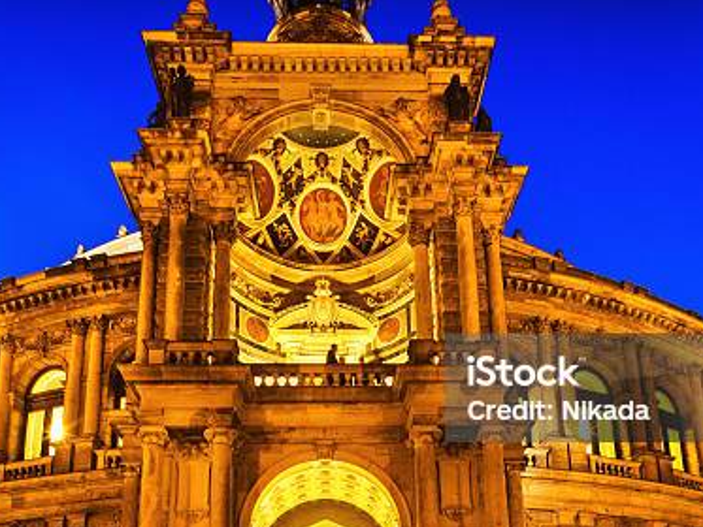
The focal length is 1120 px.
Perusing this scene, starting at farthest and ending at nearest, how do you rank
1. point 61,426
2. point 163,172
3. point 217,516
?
1. point 61,426
2. point 163,172
3. point 217,516

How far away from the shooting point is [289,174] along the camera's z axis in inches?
1205

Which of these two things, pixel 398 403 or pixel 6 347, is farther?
pixel 6 347

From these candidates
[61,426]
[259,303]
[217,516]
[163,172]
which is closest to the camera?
[217,516]

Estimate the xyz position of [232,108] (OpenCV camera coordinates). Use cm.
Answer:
(-298, -391, 2816)

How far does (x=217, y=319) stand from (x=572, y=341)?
1866cm

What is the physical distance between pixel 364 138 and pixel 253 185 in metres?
3.37

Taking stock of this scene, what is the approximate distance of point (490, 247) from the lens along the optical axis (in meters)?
27.2

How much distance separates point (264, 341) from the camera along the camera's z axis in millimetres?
32049

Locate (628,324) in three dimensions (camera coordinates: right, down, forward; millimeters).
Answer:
(10467, 2312, 42513)

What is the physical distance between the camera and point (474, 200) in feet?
88.0

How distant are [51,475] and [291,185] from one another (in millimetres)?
13630

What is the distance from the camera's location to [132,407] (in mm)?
24234

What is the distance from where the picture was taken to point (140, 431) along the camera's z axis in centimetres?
2355

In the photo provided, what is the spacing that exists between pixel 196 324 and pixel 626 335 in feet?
70.9

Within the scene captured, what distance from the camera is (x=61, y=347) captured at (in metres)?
40.0

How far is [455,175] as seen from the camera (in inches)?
1058

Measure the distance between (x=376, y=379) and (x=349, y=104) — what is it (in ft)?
23.7

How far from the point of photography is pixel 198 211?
26.8 meters

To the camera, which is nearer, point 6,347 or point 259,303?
point 259,303

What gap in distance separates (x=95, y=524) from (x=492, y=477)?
1736 centimetres

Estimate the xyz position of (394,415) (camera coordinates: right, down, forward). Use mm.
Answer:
(949, 3324, 24615)
